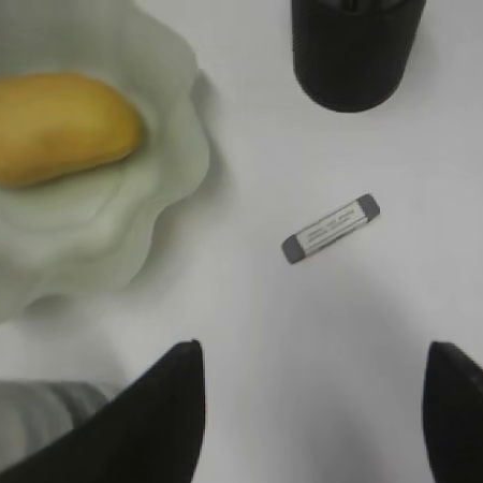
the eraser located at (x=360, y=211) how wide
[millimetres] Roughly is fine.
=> 16 mm.
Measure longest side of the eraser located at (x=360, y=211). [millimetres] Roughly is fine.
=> 67 mm.
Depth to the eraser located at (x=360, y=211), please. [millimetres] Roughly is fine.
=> 333 mm.
